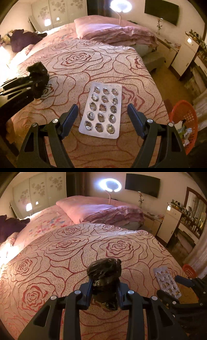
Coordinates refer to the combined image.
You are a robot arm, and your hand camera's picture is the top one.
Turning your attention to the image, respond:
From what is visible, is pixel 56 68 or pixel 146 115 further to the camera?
pixel 56 68

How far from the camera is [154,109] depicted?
11.6 cm

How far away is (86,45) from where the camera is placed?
10.98 inches

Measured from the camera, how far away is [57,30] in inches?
44.41

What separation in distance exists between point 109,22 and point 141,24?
5.512ft

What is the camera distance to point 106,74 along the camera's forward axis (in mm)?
163

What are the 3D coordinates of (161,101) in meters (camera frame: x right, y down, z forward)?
(0.117, 0.032, 0.125)

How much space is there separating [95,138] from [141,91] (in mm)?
116

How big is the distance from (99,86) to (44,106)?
114mm

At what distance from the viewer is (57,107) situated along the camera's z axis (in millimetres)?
118

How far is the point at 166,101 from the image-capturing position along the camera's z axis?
0.34 metres

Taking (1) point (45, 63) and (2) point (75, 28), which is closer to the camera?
(1) point (45, 63)

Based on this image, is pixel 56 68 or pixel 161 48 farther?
pixel 161 48

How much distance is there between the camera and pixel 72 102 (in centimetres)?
12.6

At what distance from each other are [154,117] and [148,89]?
0.188 ft

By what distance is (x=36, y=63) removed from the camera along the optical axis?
4.19 inches

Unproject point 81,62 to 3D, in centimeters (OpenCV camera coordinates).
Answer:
(-5.2, -5.5, 18.7)

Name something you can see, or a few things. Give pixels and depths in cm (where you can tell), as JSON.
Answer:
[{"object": "red basket", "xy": [186, 119]}, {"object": "empty blister pack", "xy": [102, 109], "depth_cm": 11.7}]
